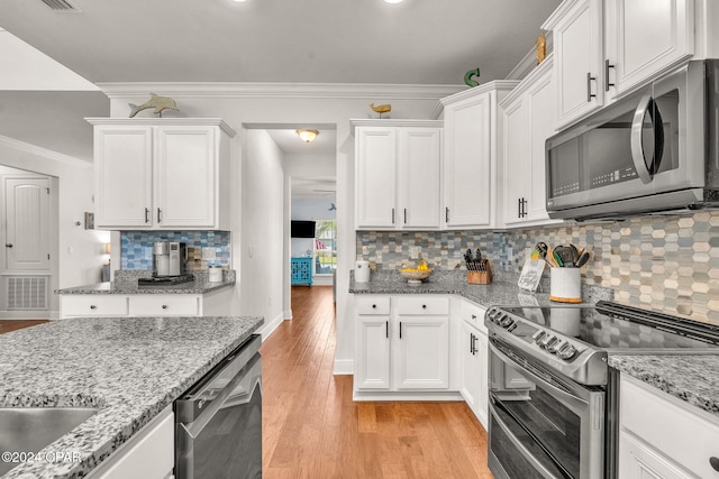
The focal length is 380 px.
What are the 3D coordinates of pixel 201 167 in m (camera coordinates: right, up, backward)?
(-1.34, 0.61, -3.22)

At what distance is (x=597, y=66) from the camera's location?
5.24ft

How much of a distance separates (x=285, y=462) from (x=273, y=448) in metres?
0.17

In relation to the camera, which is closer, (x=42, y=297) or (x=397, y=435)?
(x=397, y=435)

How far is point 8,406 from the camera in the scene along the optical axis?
812mm

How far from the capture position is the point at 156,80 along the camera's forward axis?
3445 mm

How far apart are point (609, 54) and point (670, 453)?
1437mm

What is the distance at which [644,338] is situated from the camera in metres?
1.38

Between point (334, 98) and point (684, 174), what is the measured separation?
296 cm

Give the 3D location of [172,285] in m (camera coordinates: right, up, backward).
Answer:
(-1.54, -0.38, -3.14)

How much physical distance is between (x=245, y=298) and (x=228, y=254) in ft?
1.62

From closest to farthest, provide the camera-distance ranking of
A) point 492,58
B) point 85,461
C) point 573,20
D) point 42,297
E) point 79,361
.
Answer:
point 85,461
point 79,361
point 573,20
point 492,58
point 42,297

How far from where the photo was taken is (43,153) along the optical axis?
584 cm

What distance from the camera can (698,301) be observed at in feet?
5.00

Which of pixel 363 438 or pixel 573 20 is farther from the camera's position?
pixel 363 438

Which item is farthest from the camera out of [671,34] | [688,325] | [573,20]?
[573,20]

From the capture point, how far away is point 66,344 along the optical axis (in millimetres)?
1201

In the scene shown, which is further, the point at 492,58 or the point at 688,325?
the point at 492,58

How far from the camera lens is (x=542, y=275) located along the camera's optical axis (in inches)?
103

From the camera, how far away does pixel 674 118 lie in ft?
3.92

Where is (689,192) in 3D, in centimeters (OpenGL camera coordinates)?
(102, 15, -118)

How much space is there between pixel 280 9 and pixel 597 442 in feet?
8.93

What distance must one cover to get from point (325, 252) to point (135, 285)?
29.1 ft
